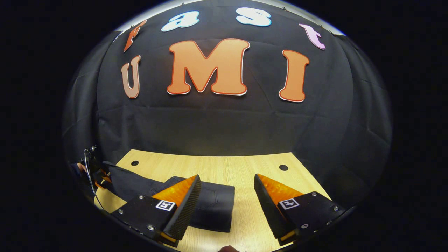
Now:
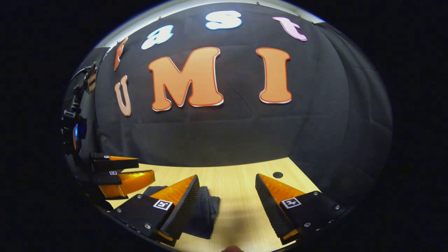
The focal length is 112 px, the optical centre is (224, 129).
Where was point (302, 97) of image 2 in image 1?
[313, 99]
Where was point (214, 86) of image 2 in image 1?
[239, 77]
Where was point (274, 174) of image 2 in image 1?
[280, 166]
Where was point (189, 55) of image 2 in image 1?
[218, 43]
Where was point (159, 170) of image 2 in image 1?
[164, 159]
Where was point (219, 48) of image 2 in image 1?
[249, 42]
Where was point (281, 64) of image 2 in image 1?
[302, 67]
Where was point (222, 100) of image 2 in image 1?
[245, 92]
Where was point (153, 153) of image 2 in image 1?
[159, 140]
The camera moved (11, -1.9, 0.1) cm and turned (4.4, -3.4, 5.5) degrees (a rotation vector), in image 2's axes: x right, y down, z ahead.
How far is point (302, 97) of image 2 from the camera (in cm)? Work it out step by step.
Match in image 1: (313, 99)
Lens distortion: too large to triangulate
Depth ≈ 45.2 cm
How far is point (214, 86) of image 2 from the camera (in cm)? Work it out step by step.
Match in image 1: (239, 77)
Lens distortion: too large to triangulate
Depth ≈ 44.4 cm
